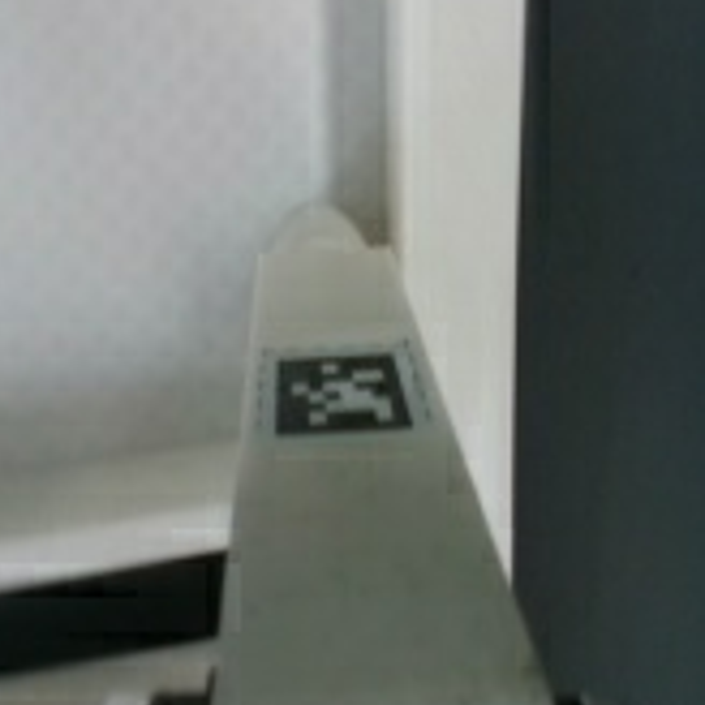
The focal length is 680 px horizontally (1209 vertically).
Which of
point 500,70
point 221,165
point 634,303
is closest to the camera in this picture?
point 500,70

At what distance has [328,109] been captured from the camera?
0.591 feet

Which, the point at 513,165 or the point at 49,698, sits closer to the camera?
the point at 513,165

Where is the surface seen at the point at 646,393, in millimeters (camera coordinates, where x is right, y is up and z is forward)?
(87, -7, 206)

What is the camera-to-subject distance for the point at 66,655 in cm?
19.6

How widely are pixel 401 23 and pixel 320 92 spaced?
33 mm

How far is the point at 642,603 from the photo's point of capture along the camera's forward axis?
0.714 feet

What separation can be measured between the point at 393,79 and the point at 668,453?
109 millimetres

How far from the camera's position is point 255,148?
0.590 ft

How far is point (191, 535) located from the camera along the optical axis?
7.34 inches

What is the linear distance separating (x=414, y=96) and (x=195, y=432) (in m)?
0.08

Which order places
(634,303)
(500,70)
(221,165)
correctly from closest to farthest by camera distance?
(500,70), (221,165), (634,303)

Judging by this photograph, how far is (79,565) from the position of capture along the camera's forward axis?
0.18 meters

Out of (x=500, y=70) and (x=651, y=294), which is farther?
(x=651, y=294)

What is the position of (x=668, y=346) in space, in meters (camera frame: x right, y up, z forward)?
(0.092, 0.001, 0.204)

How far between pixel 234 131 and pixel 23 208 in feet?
0.18

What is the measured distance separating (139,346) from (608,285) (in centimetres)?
13.3

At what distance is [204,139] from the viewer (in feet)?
0.58

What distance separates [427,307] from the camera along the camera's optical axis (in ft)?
0.54

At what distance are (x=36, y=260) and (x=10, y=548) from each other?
4.6 centimetres

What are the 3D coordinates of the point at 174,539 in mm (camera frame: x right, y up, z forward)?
(-50, -29, 186)

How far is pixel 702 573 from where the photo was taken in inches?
8.60

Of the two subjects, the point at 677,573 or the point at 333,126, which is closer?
the point at 333,126
